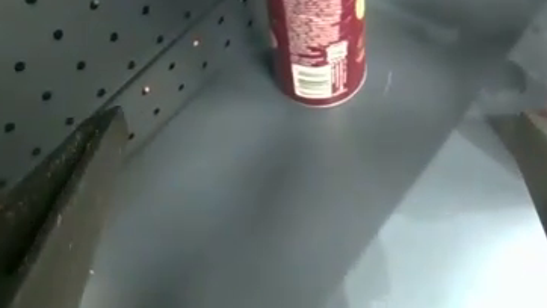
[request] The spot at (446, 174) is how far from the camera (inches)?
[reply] It's roughly 12.6 inches from the lens.
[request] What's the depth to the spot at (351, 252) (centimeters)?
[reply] 29.3 centimeters, roughly.
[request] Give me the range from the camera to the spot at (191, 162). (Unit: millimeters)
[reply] Roughly 323 millimeters.
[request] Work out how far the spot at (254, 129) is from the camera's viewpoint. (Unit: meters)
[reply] 0.337 meters from the camera.
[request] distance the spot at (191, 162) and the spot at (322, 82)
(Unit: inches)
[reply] About 3.9 inches, straight-line.
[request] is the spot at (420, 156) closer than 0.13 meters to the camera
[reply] no
